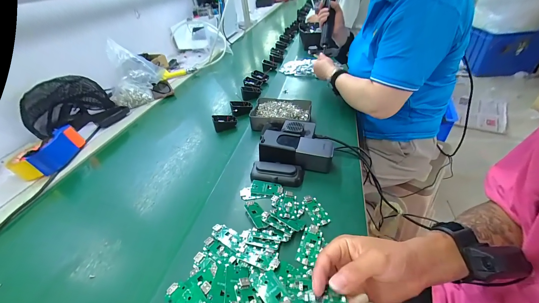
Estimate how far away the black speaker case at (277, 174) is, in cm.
47.5
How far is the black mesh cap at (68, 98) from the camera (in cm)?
74.1
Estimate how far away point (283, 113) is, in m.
0.615
